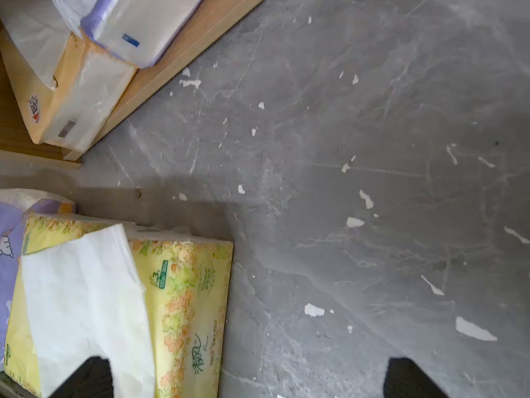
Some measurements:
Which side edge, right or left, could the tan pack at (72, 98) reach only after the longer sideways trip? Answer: right
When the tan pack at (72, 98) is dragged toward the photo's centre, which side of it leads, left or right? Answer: right
